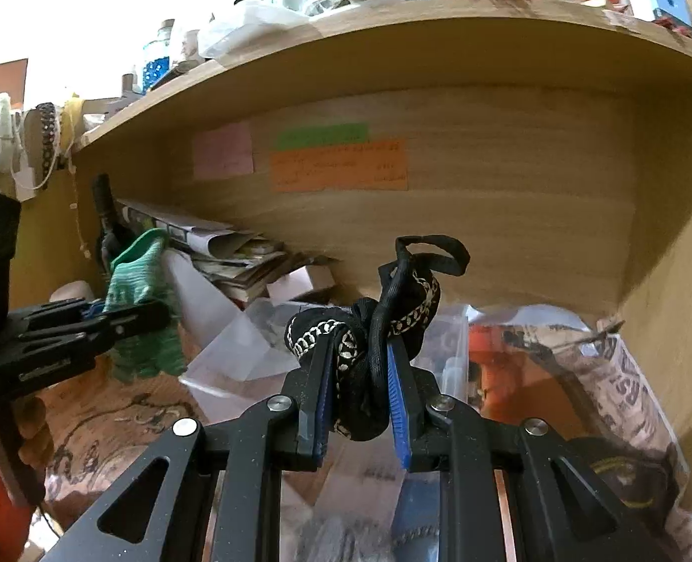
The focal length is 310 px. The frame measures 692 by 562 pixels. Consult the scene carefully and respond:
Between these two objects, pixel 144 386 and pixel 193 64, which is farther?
pixel 144 386

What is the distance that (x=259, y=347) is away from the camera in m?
0.39

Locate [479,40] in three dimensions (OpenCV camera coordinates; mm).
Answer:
(85, -156, 140)

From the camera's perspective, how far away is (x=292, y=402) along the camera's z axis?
0.07 meters

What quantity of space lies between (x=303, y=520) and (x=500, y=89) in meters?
0.47

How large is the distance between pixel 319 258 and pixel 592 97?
1.397ft

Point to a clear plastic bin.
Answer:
(444, 353)

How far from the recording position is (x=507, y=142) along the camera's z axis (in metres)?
0.30

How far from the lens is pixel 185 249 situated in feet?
1.29

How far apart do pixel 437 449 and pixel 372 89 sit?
373mm

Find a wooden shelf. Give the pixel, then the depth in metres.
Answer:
[415, 40], 0.150 metres

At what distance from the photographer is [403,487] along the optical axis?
213mm

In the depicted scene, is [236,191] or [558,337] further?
[236,191]

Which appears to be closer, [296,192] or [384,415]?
[384,415]

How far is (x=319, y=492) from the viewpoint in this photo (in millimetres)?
214

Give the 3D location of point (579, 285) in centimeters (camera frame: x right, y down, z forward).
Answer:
(31.3, 0.9, 32.7)

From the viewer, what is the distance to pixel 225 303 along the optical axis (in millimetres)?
395

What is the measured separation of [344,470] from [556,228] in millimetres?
361

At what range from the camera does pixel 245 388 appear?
13.26 inches
